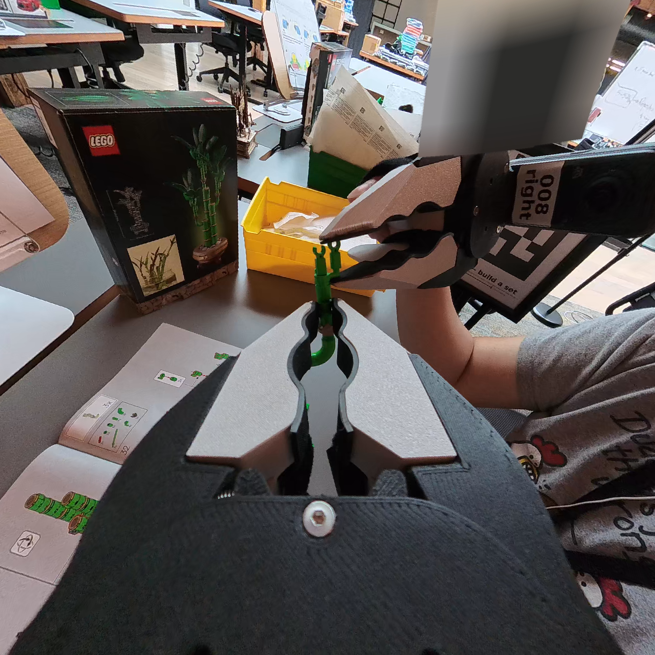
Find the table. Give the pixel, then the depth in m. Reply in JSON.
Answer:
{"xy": [219, 311], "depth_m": 0.469}

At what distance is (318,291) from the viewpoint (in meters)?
0.141

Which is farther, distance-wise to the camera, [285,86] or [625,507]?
[285,86]

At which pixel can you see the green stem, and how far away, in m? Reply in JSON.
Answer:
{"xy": [324, 280], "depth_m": 0.139}

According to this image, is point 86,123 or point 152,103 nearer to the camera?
point 86,123

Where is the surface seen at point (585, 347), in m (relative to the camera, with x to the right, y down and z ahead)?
(0.288, 0.022, 0.308)

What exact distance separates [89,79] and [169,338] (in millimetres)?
2220

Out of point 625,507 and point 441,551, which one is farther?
point 625,507

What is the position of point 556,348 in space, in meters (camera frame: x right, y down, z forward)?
(0.271, 0.025, 0.325)

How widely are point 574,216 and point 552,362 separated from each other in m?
0.219

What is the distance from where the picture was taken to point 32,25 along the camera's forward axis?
122.1 centimetres

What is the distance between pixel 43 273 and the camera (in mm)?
430

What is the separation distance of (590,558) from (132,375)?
1.727 feet

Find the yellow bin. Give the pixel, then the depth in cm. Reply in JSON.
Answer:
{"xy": [280, 248], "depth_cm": 50.3}

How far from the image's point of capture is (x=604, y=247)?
317.8 cm

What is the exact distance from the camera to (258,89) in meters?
4.223

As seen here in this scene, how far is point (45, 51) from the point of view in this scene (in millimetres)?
1288

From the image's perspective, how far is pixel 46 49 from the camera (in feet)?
4.259

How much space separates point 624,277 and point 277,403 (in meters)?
4.242

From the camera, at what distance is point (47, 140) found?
186.8 cm
